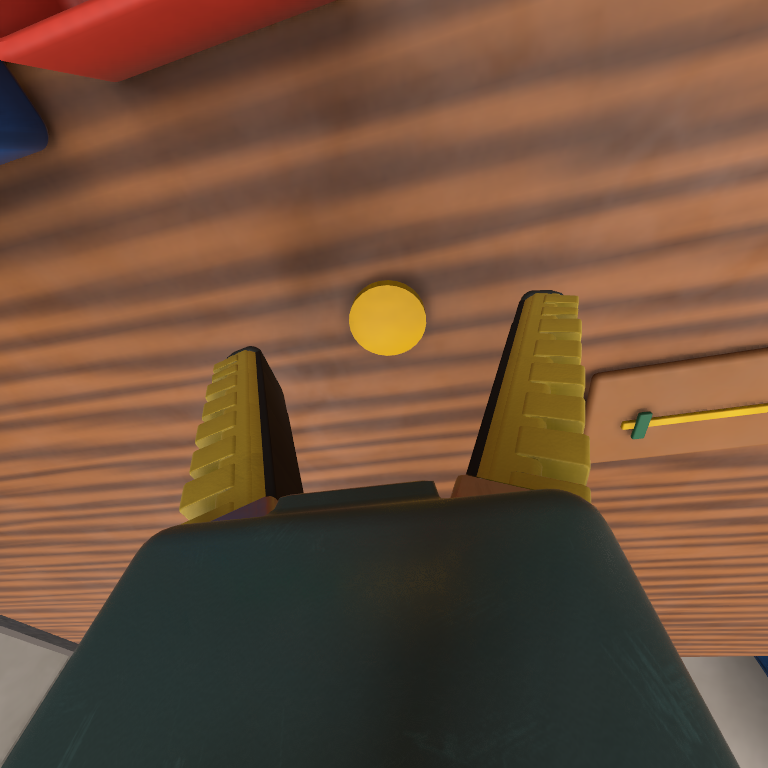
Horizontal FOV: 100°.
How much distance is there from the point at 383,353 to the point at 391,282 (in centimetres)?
3.9

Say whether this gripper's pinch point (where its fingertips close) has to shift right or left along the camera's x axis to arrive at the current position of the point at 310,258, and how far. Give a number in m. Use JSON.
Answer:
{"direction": "left", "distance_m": 0.037}

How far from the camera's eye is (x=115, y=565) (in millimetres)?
381

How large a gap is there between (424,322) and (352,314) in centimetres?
3.7

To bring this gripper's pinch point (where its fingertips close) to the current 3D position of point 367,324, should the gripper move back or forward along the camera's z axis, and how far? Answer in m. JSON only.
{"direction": "forward", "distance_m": 0.024}

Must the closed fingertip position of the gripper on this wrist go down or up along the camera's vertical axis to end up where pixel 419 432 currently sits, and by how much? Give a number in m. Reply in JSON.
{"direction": "down", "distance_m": 0.049}

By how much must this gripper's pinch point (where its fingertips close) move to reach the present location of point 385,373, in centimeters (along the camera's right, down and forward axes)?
(-0.1, 0.9, 5.5)

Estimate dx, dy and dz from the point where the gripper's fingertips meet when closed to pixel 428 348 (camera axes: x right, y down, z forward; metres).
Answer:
(0.024, -0.005, 0.043)

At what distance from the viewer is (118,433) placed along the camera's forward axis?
23.6cm

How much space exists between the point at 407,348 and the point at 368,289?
0.038 meters

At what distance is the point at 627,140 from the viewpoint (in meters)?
0.123

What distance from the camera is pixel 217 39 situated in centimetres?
10.4

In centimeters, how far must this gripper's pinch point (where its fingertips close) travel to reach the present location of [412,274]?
4.4

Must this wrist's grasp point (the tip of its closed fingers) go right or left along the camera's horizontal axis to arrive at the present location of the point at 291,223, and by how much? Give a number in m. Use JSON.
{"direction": "left", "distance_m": 0.044}

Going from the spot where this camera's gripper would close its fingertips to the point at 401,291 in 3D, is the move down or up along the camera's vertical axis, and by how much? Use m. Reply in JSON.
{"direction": "up", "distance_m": 0.030}

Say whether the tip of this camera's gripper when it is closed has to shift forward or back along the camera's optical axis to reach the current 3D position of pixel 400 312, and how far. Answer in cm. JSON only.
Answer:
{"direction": "forward", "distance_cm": 1.9}

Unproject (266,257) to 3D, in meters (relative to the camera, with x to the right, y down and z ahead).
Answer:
(-0.057, -0.061, 0.155)

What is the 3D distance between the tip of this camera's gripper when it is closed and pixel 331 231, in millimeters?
61

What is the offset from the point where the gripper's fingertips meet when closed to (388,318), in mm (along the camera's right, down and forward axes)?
(1, -18, 21)

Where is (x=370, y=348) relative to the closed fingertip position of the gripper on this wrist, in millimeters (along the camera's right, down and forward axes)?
(-9, -4, 35)
